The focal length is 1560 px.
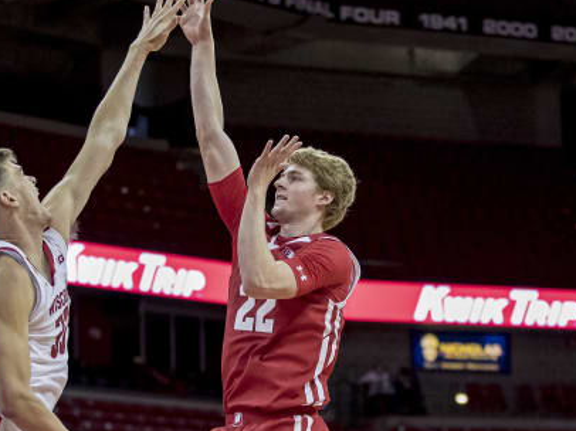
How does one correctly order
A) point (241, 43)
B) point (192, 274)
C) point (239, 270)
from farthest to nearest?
point (241, 43) > point (192, 274) > point (239, 270)

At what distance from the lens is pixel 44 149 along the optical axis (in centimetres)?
2649

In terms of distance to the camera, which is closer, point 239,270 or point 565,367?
point 239,270

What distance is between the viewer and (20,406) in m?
5.10

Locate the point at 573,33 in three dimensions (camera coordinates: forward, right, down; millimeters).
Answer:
(28362, 5156, -3290)

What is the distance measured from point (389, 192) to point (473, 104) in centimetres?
455

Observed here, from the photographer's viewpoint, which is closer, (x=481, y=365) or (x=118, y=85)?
(x=118, y=85)

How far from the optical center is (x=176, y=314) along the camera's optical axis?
28393mm

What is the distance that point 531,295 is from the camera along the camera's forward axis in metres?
27.6

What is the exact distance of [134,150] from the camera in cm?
2828

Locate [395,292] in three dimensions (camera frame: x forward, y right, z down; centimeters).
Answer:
(2676, 183, 133)

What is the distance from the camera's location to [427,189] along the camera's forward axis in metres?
30.5

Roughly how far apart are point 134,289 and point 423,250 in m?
7.15

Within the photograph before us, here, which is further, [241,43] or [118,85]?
[241,43]

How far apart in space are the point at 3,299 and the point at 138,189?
2167 cm

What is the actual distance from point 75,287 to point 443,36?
8245mm

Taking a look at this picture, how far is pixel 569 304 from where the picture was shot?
27950 millimetres

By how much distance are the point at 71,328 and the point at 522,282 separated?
8.01 meters

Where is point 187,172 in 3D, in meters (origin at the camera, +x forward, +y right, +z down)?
(28.47, -1.83, -0.79)

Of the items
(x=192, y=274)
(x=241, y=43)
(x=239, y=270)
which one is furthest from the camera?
(x=241, y=43)

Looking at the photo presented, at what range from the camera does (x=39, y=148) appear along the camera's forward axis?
26.5 metres

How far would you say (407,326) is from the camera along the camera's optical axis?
30697 millimetres

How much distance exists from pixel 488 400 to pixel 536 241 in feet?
10.4
